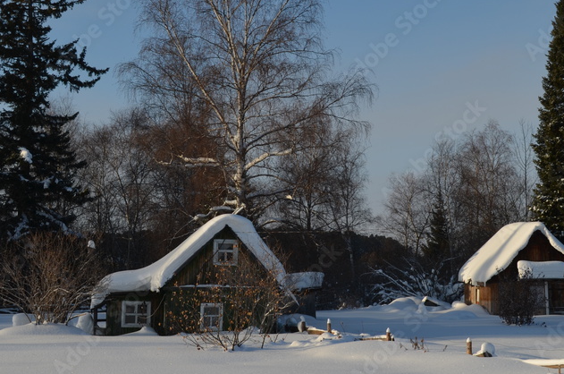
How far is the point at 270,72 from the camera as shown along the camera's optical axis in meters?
24.9

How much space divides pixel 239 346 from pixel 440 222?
3166 cm

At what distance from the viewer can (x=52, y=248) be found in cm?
2874

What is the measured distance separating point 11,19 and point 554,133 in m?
27.7

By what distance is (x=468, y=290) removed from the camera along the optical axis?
37.8 m

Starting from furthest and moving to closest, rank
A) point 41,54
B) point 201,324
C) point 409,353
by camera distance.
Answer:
point 41,54 → point 201,324 → point 409,353

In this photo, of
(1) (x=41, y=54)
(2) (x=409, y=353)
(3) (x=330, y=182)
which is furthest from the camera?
(1) (x=41, y=54)

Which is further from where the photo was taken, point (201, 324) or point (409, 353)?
point (201, 324)

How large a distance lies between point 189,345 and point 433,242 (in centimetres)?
3034

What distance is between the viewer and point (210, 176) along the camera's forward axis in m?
26.3

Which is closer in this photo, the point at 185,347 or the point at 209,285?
the point at 185,347

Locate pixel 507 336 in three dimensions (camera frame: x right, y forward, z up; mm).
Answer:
(7149, 22670, -4761)

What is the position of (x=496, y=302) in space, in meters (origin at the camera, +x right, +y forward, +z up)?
(10.08, 33.58, -5.45)

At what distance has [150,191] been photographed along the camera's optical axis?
45.4 meters

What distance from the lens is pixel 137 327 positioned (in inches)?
1022

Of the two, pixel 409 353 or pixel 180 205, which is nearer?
pixel 409 353

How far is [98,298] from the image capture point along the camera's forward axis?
25443mm

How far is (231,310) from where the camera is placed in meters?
24.5

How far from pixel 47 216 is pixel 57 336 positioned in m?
12.1

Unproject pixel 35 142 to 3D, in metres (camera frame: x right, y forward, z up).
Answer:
(-11.30, 34.16, 2.04)

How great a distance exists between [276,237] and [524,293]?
413 inches

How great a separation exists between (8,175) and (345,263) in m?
23.0

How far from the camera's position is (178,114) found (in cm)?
2637
